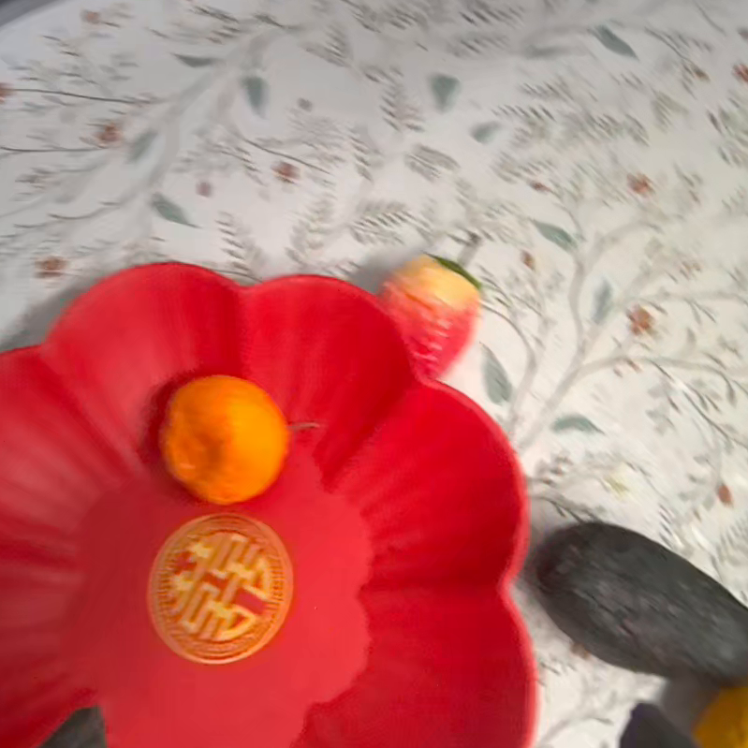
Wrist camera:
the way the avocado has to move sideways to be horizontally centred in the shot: left.
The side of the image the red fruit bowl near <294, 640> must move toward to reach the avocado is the right.
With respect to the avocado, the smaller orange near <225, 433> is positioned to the left in the frame.
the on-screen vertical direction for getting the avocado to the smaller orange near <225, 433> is up
